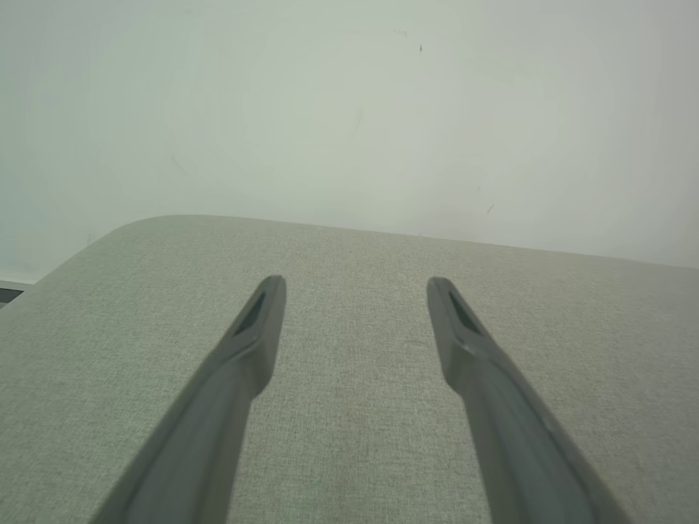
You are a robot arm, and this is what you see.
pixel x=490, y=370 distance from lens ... 0.073 m
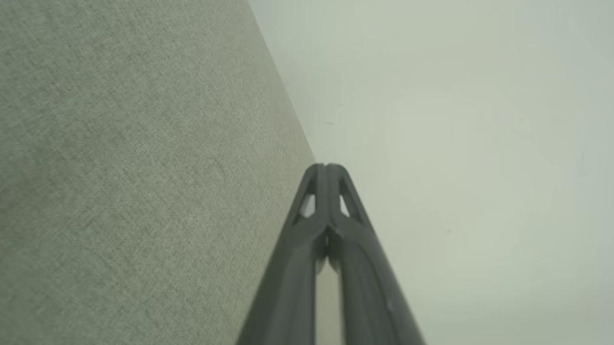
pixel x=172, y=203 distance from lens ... 0.199 m
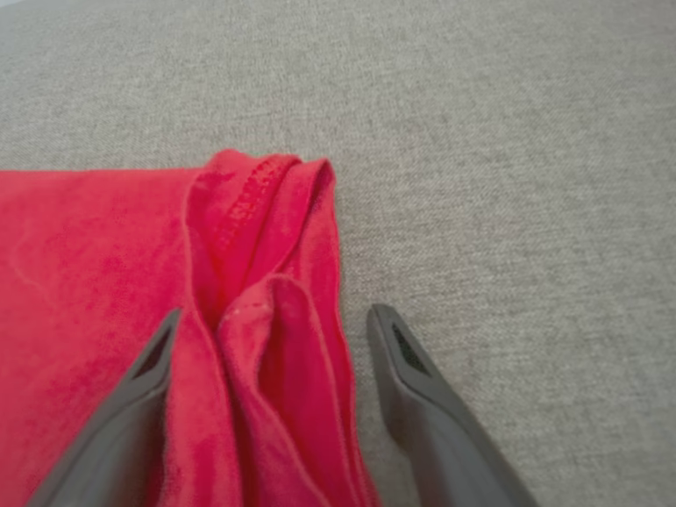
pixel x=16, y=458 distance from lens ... 0.083 m
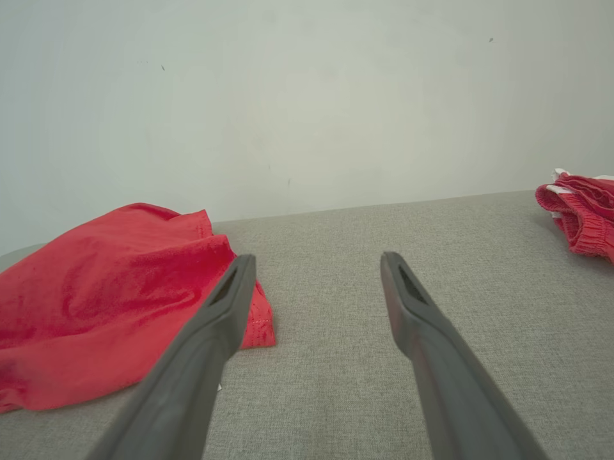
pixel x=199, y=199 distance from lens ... 0.718 m
